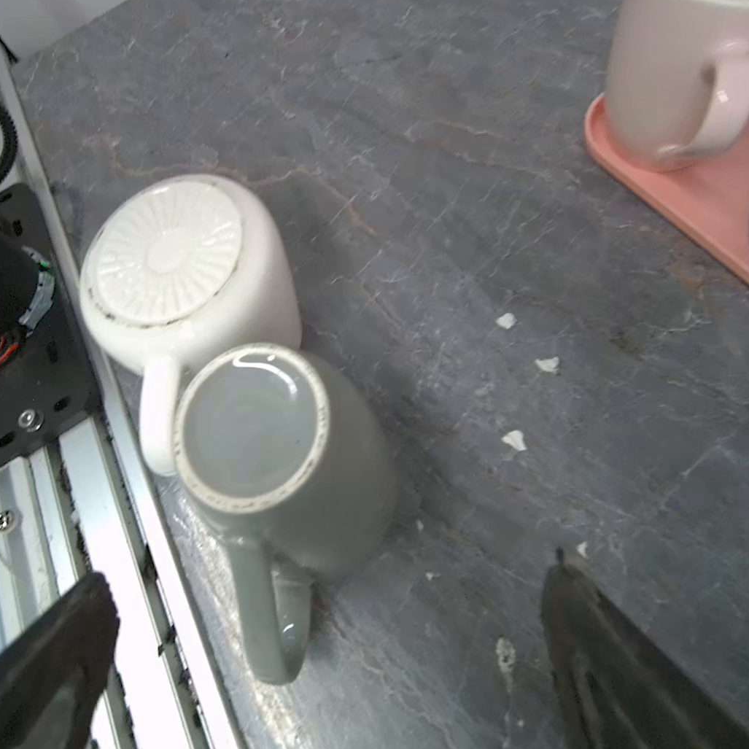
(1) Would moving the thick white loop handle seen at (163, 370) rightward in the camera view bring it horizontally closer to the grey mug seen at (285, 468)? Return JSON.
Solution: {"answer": "yes"}
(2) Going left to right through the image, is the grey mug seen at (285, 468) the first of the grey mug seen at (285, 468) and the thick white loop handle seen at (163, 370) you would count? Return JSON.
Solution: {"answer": "no"}
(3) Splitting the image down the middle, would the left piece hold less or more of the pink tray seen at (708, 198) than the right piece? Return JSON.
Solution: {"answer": "less"}
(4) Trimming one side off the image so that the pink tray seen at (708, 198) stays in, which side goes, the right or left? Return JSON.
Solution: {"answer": "left"}
